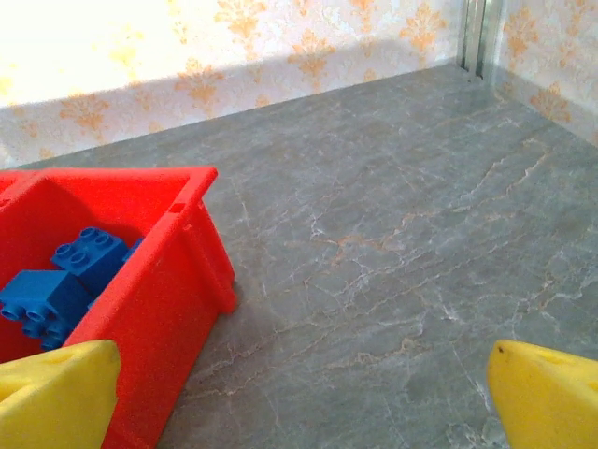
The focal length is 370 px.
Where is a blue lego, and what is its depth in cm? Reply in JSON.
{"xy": [94, 256], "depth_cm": 20.8}
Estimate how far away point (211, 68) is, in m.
0.440
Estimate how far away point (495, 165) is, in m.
0.279
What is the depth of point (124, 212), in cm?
21.3
